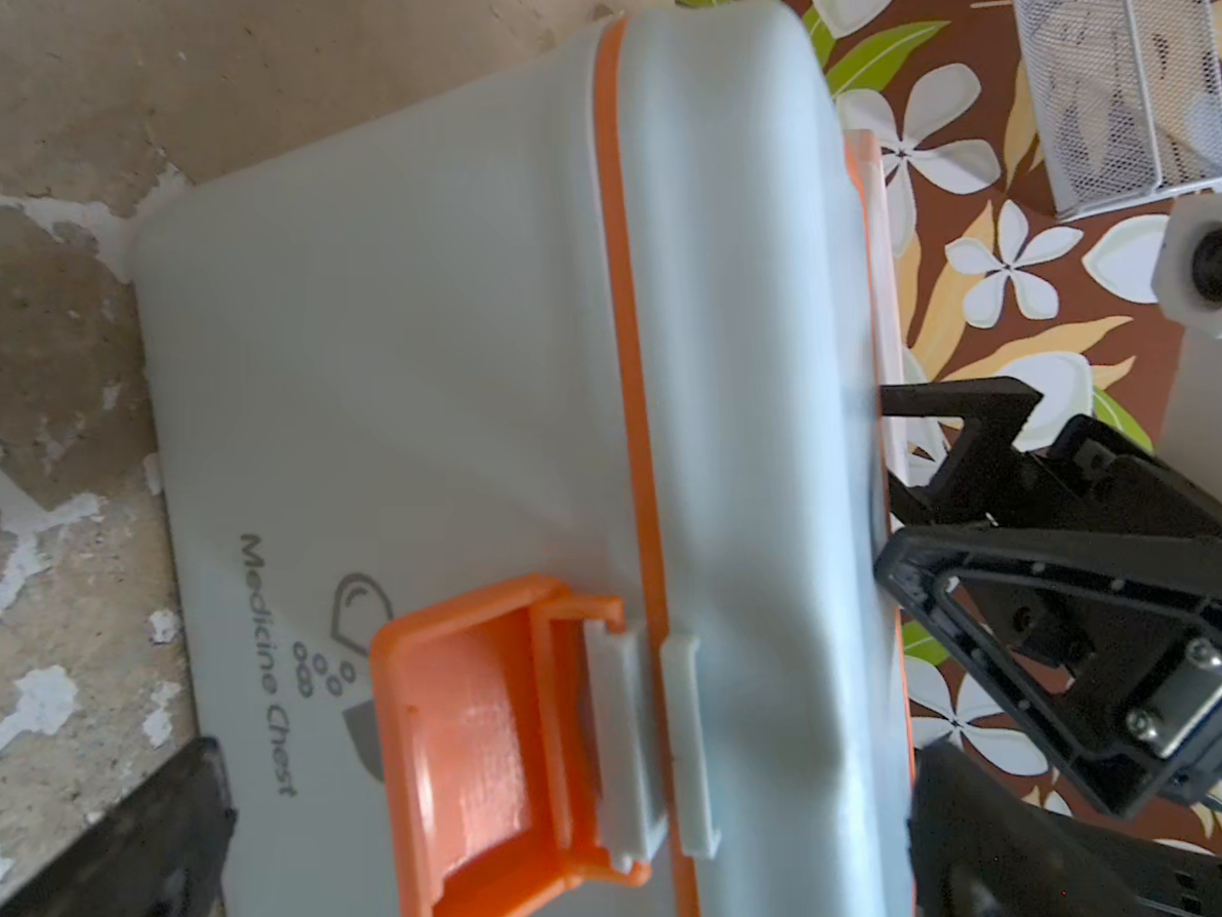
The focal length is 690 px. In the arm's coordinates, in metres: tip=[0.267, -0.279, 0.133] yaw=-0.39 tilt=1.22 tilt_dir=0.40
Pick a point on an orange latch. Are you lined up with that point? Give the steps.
Orange latch: pixel (488, 742)
Going straight down, the gripper lands at: (472, 769)
Offset right in the picture ≈ 0.003 m
Offset up in the picture ≈ 0.004 m
Picture right, in the arm's axes = (cos(yaw), sin(yaw)) = (cos(-0.39), sin(-0.39)) = (0.925, -0.380)
Picture up, in the arm's axes = (-sin(yaw), cos(yaw)) = (0.380, 0.925)
Move = offset right × picture right + offset up × picture up = 0.003 × (0.925, -0.380) + 0.004 × (0.380, 0.925) = (0.004, 0.003) m
Goal = tip + move = (0.267, -0.279) + (0.004, 0.003) = (0.271, -0.276) m
Length of the move = √(0.004² + 0.003²) = 0.005 m
Lined up (within 0.02 m)? 0.005 < 0.02, so yes
